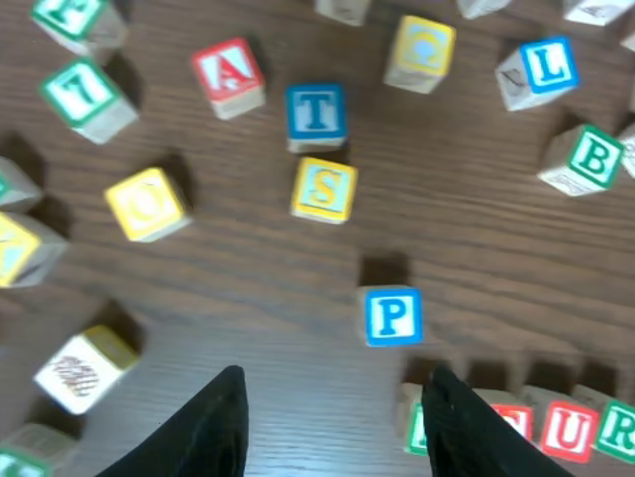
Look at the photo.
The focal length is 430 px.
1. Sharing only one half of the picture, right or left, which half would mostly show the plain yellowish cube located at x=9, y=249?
left
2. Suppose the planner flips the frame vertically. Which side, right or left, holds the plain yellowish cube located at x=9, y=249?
left
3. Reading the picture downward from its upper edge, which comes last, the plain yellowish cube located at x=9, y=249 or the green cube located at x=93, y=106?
the plain yellowish cube
